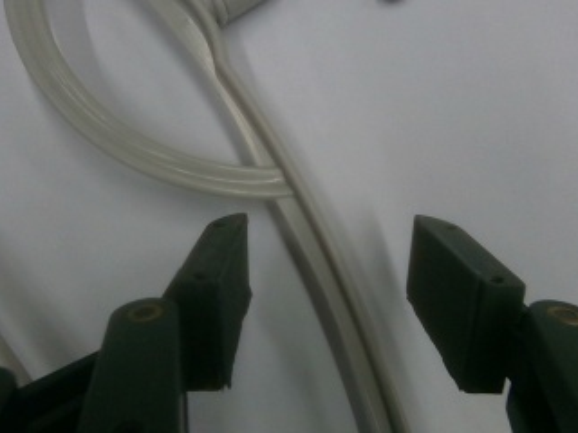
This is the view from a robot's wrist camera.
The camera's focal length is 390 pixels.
1. Which is closest to the camera between point (226, 269) and point (295, 412)?
point (226, 269)
2. At what distance from the camera does point (311, 251) appear? [millimeters]
115mm
3. What is the depth value of point (362, 42)? [millimeters]
128mm
4. I want to know how far point (376, 53) is from the camera. [millimeters]
128mm
5. Between point (293, 285) and point (295, 412), how far is it? [millimeters]
35mm
